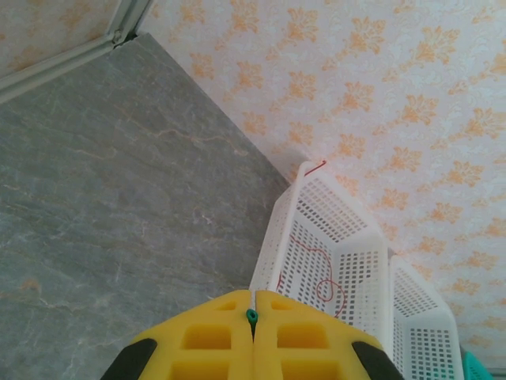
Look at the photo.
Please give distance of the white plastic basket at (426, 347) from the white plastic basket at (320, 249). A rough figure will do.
345 mm.
